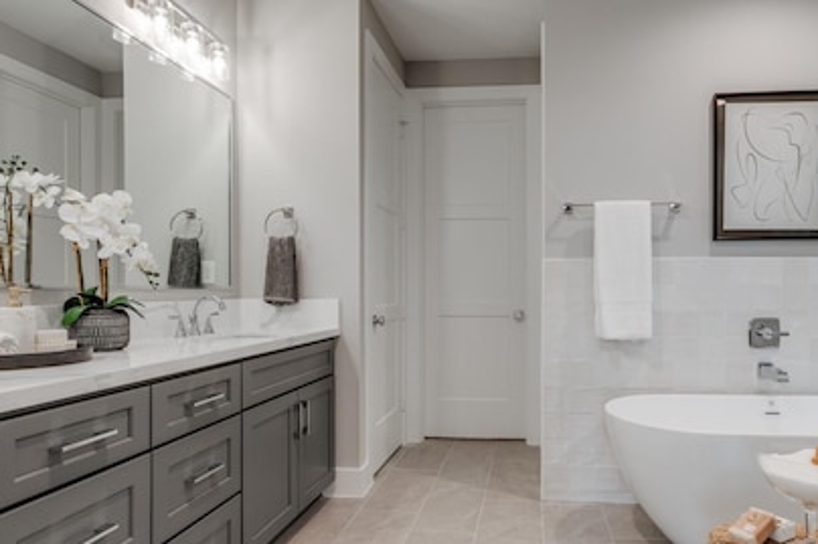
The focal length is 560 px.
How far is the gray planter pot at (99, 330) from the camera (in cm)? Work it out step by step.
Edges: (68, 330), (130, 330)
Physical size ~ 19.7 cm
Apparent size = 130 - 68 = 62 px
Distance = focal length * physical size / apparent size = 560 * 19.7 / 62 = 177.9 cm
